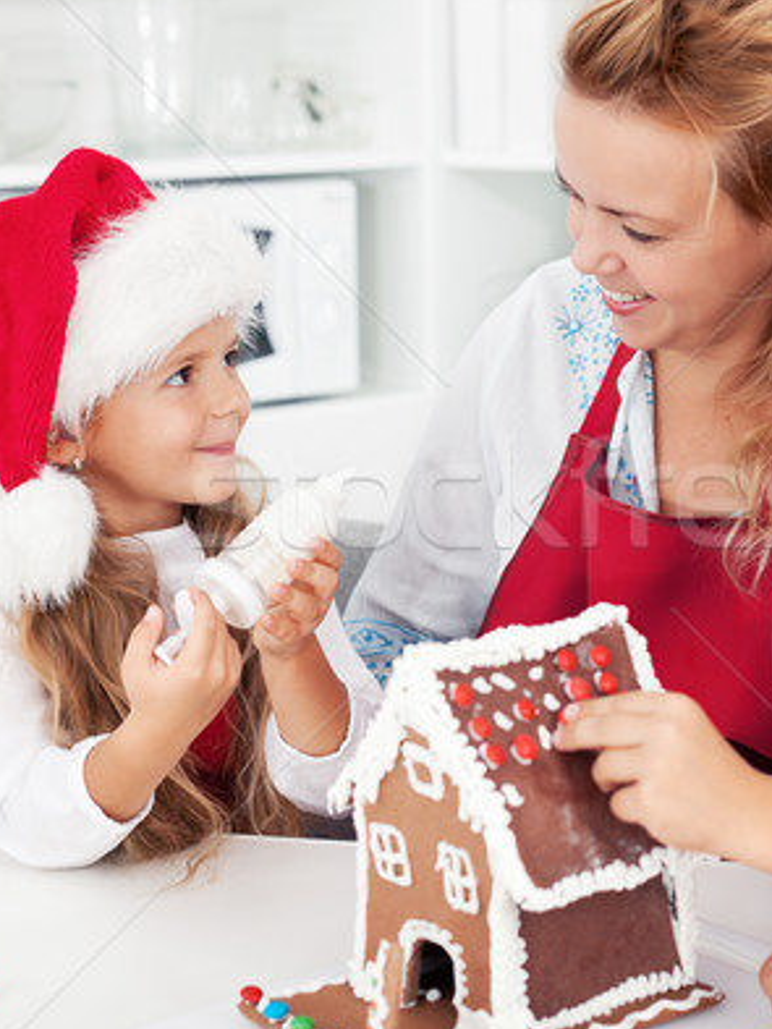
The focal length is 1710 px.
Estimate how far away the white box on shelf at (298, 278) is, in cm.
257.4
